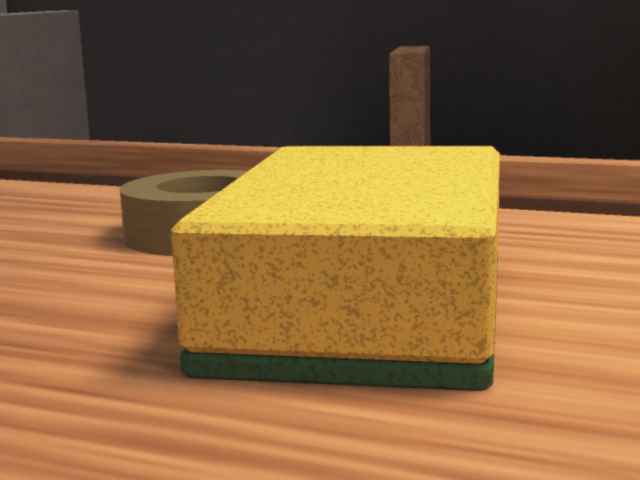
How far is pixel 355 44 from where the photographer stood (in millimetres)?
3522

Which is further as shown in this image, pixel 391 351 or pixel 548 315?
pixel 548 315

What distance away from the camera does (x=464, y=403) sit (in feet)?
0.667

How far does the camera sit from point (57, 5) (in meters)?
4.088

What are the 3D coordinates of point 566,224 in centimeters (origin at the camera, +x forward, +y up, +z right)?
(35.2, 0.6, 9.0)

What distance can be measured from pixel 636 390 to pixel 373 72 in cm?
337.2

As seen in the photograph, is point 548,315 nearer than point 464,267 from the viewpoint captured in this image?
No

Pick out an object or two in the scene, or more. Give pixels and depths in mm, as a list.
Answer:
- sponge (345, 270): 207 mm

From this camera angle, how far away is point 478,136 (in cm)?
339.5

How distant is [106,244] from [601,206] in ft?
0.916

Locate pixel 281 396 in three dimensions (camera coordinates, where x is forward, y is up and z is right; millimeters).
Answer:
(210, -34, -8)

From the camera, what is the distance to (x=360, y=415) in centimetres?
19.9

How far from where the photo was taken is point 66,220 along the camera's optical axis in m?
0.384

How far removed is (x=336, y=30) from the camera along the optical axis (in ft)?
11.622

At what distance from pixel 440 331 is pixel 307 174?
75mm

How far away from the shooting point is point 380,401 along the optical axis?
0.206 metres

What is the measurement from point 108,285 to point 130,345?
56mm

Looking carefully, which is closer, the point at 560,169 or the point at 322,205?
the point at 322,205
